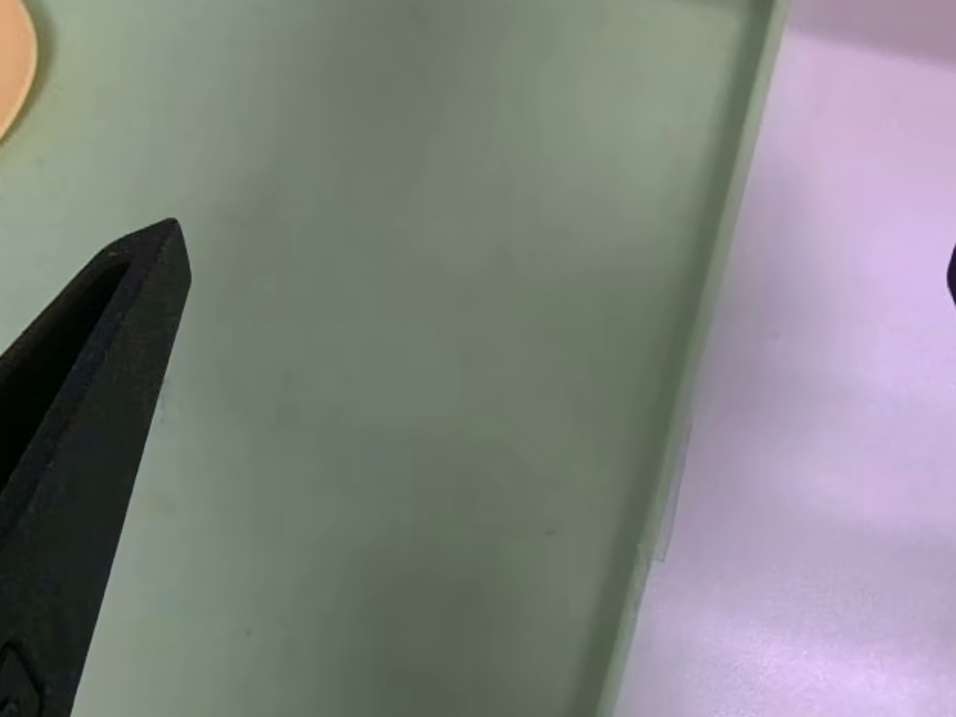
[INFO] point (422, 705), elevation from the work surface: 0.0 cm
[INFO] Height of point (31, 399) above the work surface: 12.2 cm
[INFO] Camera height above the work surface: 20.8 cm
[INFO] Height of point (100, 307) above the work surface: 11.3 cm
